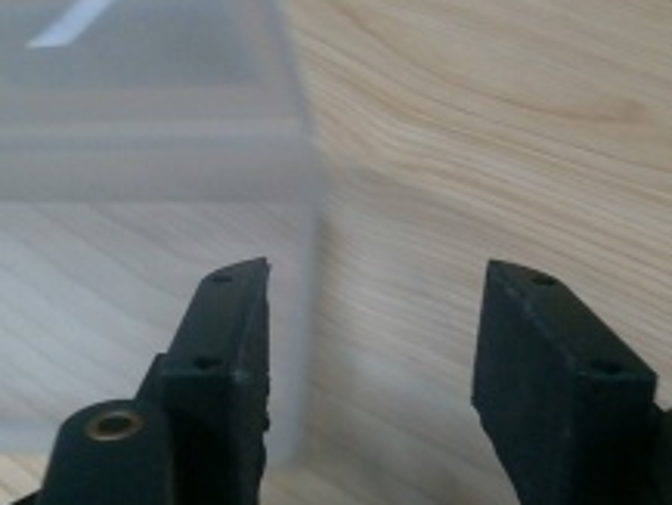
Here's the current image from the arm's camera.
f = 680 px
Distance of the surface at (388, 258) from the lens?

15.9 centimeters.

Distance of the surface at (528, 162) from the lens?

17.0 centimeters.

Distance of the surface at (69, 401) from the lens?

14.6 centimeters.

Distance of the surface at (620, 1) from the lens?

19.8 centimeters.

Distance of the surface at (240, 184) from the lens?

17.4 centimeters.

Distance of the surface at (472, 209) from the lens?

16.5 centimeters.

How far back from the lens is the surface at (664, 29)?

19.1 centimeters.

distance from the surface at (69, 401) to the surface at (620, 1)?

18.3 centimeters.

